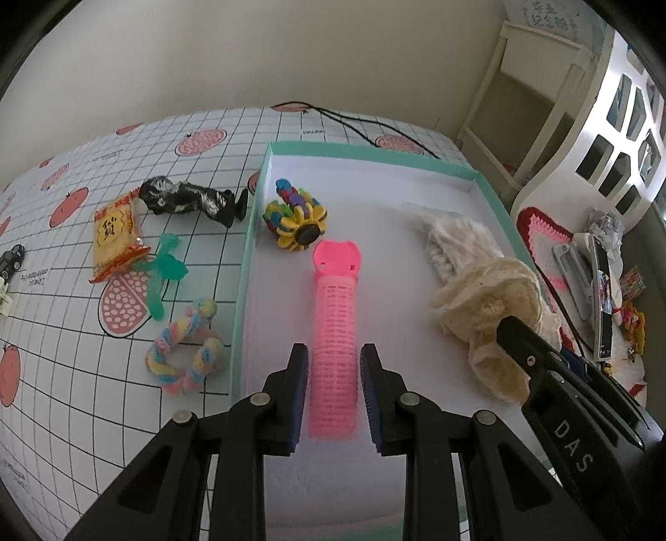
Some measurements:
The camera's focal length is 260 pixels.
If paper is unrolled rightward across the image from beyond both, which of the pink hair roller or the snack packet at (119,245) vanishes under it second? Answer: the pink hair roller
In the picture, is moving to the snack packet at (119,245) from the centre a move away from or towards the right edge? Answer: away from
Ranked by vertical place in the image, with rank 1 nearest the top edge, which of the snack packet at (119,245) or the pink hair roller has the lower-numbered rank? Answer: the snack packet
